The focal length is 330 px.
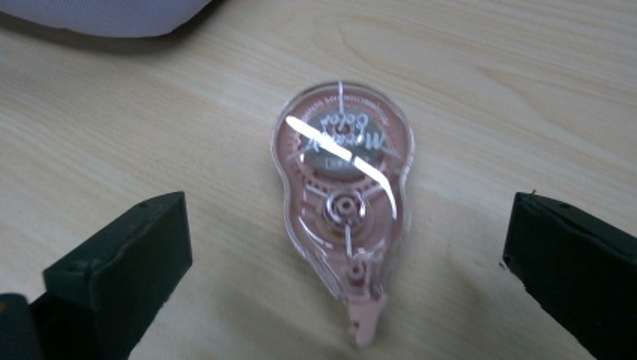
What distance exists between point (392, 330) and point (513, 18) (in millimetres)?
164

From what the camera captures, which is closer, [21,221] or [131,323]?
[131,323]

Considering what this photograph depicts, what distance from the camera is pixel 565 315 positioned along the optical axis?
0.069 meters

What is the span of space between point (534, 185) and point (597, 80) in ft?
0.222

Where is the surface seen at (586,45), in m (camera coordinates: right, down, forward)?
(0.130, -0.065, 0.156)

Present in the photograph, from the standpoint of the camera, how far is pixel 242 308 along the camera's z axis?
10.7cm

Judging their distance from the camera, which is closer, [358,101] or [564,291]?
[564,291]

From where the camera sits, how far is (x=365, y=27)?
6.50 inches

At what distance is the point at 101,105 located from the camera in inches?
5.75

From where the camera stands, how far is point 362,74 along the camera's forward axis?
15.1cm

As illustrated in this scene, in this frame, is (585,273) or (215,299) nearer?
(585,273)

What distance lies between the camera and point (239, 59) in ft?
0.515

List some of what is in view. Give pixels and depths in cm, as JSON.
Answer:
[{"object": "pink correction-tape dispenser", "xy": [343, 195], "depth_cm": 10.9}]

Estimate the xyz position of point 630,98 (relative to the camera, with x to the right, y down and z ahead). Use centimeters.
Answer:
(13.7, -3.6, 14.2)

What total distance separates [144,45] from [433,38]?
0.144 metres

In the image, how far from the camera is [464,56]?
0.509ft

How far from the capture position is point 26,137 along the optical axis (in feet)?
0.456

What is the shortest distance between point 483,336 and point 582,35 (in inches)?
6.09
